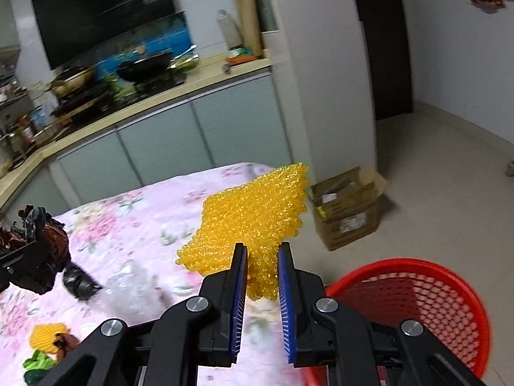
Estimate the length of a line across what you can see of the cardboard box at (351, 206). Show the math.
Physical size ~ 29.8 cm
Edges: (339, 174), (364, 236)
Size in the image = sqrt((364 - 339)**2 + (236 - 174)**2) = 67 px
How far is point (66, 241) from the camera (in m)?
0.192
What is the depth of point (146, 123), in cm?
113.2
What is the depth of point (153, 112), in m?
1.123
